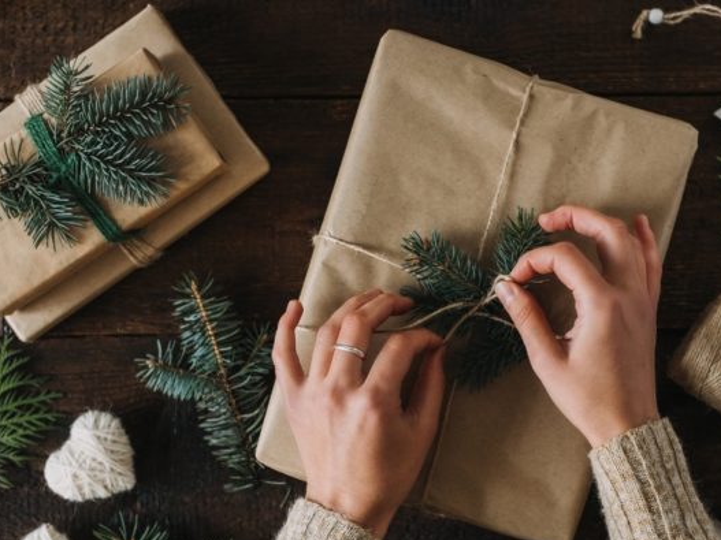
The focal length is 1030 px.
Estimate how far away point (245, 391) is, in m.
0.678
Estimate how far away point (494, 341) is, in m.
0.609
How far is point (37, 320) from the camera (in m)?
0.688
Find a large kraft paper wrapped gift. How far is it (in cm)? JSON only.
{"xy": [463, 187], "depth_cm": 61.3}
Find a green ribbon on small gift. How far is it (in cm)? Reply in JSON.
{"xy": [69, 179], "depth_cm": 63.3}
